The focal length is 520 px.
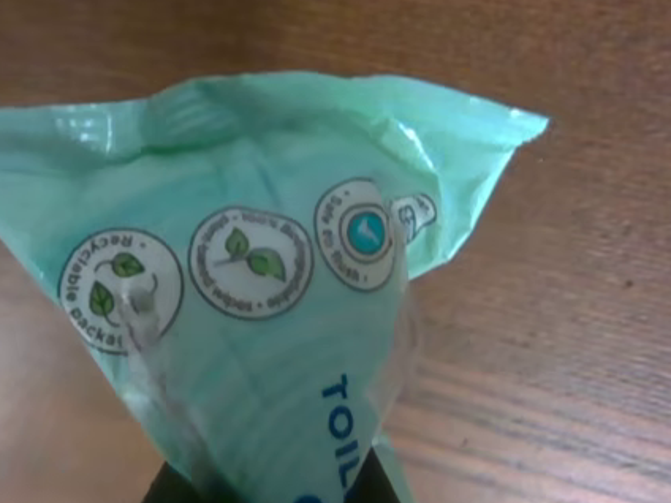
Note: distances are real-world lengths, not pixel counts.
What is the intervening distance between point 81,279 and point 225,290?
0.82 inches

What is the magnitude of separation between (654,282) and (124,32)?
16.9 cm

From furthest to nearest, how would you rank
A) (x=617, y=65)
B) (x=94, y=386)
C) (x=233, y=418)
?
(x=94, y=386)
(x=617, y=65)
(x=233, y=418)

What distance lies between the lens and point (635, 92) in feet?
0.471

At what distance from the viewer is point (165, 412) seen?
0.066 metres

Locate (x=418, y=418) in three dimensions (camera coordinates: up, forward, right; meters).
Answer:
(-0.053, 0.169, 0.026)

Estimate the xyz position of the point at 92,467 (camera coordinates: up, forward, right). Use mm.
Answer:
(-83, 185, -93)

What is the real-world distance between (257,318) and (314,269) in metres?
0.010

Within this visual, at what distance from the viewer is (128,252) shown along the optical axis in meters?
0.068

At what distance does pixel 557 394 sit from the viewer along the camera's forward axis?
0.535 ft

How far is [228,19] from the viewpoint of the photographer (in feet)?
0.483

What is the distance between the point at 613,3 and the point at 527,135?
37 millimetres

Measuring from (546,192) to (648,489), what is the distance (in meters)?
0.095

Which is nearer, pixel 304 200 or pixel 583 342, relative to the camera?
pixel 304 200

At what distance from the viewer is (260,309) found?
6.8 centimetres

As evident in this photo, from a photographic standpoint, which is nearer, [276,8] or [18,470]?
[276,8]

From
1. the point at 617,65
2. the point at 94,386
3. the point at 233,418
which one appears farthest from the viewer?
the point at 94,386

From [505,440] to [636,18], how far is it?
123 millimetres

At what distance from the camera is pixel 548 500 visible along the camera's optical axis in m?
0.171

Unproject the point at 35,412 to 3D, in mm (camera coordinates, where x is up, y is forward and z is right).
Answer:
(-62, 183, -115)

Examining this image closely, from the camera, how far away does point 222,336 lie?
6.6cm

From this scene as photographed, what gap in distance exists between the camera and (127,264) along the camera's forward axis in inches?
2.65

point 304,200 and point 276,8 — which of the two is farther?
point 276,8
